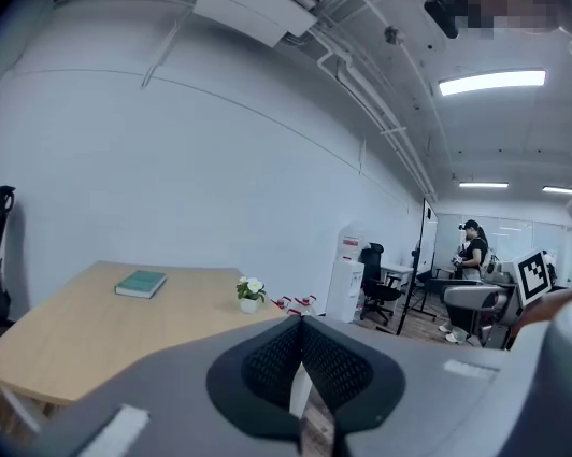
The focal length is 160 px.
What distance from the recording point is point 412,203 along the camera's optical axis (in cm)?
359.0

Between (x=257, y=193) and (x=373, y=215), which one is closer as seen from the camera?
(x=257, y=193)

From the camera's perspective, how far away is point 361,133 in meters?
2.120

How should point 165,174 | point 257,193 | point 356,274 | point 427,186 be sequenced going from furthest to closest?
point 427,186
point 356,274
point 257,193
point 165,174

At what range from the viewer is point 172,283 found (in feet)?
2.390

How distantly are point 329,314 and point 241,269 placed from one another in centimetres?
129.8

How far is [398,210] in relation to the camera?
302.2cm

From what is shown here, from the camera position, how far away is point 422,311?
6.537ft

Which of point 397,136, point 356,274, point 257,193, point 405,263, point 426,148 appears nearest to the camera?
point 257,193

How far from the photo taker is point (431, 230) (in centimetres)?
164.3

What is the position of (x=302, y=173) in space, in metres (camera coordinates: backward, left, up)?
(-1.577, -0.161, 0.548)

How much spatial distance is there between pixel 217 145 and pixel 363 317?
8.525ft

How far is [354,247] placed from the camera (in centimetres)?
180.0

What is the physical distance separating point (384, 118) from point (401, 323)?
8.162 feet

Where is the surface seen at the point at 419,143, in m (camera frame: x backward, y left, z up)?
(-2.707, -2.875, 1.936)

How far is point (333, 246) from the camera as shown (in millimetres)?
1912

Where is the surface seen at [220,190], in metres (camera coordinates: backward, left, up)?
(-1.178, 0.487, 0.285)

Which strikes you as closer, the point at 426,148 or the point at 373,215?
the point at 373,215

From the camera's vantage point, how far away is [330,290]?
6.222 ft

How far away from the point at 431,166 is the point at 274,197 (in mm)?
4282

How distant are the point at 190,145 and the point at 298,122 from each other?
1051 millimetres

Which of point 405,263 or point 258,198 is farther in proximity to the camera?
point 405,263

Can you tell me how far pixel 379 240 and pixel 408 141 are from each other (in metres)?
1.667
